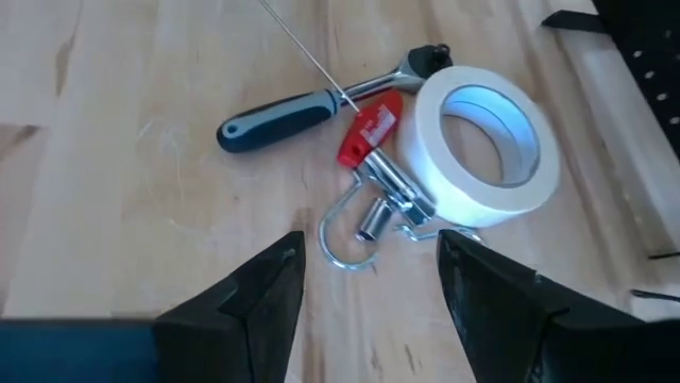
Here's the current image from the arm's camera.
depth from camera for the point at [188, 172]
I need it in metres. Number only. 0.206
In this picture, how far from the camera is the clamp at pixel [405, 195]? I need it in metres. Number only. 0.222
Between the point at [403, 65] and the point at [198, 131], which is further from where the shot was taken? point at [403, 65]
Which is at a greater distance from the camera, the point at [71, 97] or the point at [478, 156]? point at [478, 156]
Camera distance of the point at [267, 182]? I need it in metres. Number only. 0.218
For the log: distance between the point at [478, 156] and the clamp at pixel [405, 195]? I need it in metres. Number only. 0.093
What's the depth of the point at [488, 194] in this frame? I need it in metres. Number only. 0.217
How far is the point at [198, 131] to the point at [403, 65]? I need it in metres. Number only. 0.159
